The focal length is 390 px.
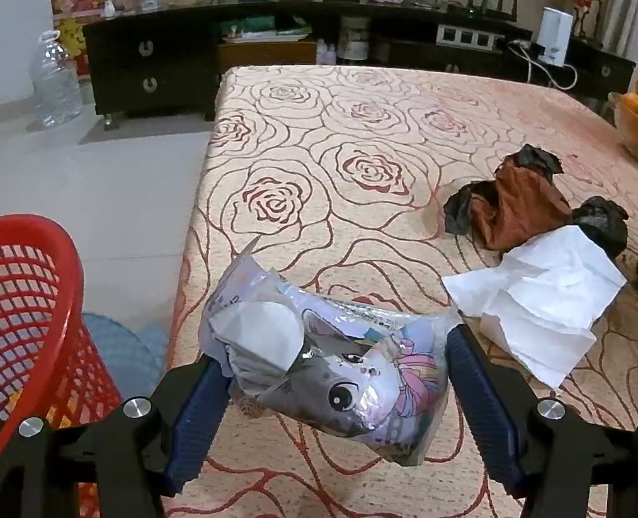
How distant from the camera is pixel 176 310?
22.1cm

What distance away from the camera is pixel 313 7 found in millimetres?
1131

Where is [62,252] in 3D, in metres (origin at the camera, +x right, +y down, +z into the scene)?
(-0.117, -0.001, 0.150)

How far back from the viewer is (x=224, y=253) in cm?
25.5

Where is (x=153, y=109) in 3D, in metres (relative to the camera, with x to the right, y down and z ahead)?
(-0.674, -0.589, 1.385)

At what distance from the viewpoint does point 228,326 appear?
10.2cm

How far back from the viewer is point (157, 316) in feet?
2.37

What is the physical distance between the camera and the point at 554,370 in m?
0.16

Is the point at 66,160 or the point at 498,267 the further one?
the point at 66,160

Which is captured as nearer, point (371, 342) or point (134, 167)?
point (371, 342)

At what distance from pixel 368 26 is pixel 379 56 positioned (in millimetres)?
152

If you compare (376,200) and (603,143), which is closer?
(376,200)

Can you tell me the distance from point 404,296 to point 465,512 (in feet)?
0.44

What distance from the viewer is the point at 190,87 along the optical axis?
127.1 cm

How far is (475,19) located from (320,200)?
4.389ft

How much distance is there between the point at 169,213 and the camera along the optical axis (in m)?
0.96

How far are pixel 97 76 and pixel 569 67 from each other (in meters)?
1.87
